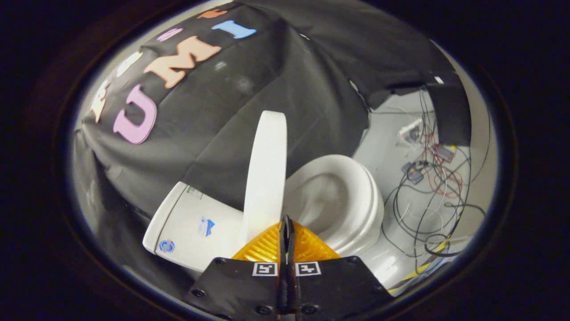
How long would a straight line from point (214, 141) to point (332, 133) be in inches?
Answer:
24.8
Please report the distance between the lens and point (332, 133). Give it in inches.
Answer:
31.2
point (226, 132) further than 30 in from cam
(yes/no)
Answer:
No
Which object has the greater depth, point (216, 104) or point (302, 106)?
Answer:
point (302, 106)
